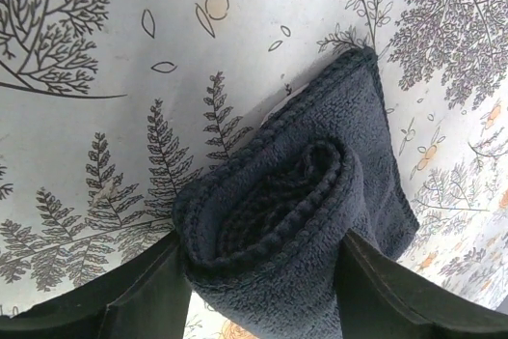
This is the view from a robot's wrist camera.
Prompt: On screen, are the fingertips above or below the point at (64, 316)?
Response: above

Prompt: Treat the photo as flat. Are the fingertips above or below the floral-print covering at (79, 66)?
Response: below

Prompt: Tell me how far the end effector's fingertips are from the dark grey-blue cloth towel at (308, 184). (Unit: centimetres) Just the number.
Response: 2.6

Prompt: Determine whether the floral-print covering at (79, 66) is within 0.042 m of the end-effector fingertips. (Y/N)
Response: N

